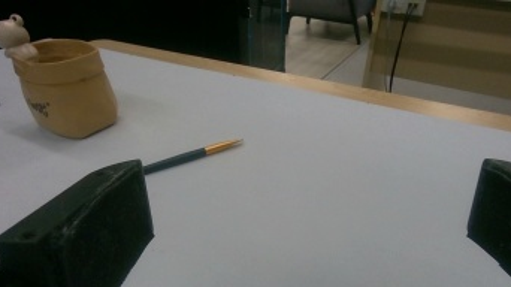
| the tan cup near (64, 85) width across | 0.077 m |
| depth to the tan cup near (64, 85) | 0.294 m |
